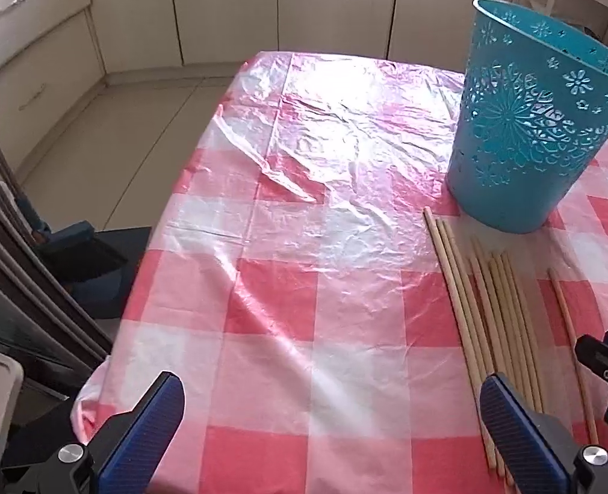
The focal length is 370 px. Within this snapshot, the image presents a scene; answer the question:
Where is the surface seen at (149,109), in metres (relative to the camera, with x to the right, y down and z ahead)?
(-0.556, -0.497, 1.184)

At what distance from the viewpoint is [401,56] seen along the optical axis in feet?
3.59

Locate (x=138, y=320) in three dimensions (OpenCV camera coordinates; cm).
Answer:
(-10.1, 4.3, 20.6)

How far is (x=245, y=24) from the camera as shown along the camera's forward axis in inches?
42.72

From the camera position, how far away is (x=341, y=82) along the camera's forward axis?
0.39 m

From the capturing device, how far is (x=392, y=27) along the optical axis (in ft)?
3.34

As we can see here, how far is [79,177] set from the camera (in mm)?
977

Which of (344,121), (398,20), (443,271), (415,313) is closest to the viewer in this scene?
(415,313)

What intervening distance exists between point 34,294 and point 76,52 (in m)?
1.15

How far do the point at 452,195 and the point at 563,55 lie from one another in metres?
0.15

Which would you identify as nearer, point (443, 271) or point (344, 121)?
point (443, 271)

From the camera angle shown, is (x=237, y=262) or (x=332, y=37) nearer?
(x=237, y=262)

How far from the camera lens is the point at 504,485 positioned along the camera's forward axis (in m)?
0.14

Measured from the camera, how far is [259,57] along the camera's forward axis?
42.8 cm

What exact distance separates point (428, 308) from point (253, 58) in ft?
1.24

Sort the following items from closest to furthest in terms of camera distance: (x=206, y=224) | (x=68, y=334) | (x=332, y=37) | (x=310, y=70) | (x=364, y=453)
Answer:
(x=364, y=453) → (x=206, y=224) → (x=310, y=70) → (x=68, y=334) → (x=332, y=37)

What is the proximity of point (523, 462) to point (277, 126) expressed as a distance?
1.045 ft

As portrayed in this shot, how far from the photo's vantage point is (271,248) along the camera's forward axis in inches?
9.57

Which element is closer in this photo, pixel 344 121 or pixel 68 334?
pixel 344 121

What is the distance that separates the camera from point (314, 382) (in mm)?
186

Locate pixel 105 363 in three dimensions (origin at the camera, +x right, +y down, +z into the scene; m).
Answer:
(-0.119, 0.067, 0.190)

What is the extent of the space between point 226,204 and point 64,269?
45.7 centimetres

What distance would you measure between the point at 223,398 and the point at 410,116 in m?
0.31
